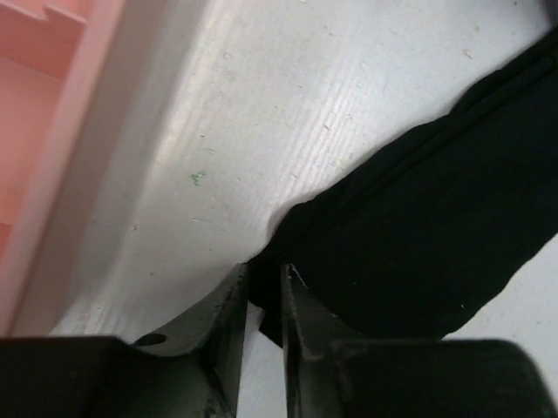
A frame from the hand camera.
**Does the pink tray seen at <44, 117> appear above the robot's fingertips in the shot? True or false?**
True.

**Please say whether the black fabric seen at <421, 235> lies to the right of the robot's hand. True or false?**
True.

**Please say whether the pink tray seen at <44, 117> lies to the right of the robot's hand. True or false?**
False.

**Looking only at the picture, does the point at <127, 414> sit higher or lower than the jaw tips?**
Lower.

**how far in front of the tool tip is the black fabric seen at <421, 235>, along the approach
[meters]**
0.025 meters.

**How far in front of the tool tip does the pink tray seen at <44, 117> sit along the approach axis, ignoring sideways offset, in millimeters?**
31 millimeters.

